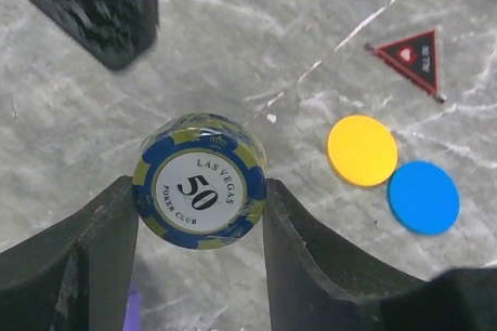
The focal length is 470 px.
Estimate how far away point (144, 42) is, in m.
0.093
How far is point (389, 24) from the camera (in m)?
0.365
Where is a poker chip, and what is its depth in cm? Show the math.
Position in the image: (200, 168)
Edges: (133, 181), (265, 181)
Size in the image = 265 − 133 = 132 px
Actual size ≈ 3.8 cm
Distance = focal length × actual size / size in the image = 470 × 3.8 / 132 = 13.5 cm
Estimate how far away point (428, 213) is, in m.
0.310
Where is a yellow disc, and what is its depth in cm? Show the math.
Position in the image: (360, 141)
Edges: (327, 150), (396, 150)
Size in the image = 396 − 327 = 69 px
Actual size ≈ 4.9 cm
Distance = focal length × actual size / size in the image = 470 × 4.9 / 69 = 33.4 cm
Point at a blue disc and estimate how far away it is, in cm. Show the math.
Position in the image: (423, 198)
Edges: (423, 161), (423, 234)
Size in the image = 234 − 161 = 73 px
Actual size ≈ 4.9 cm
Distance = focal length × actual size / size in the image = 470 × 4.9 / 73 = 31.5 cm
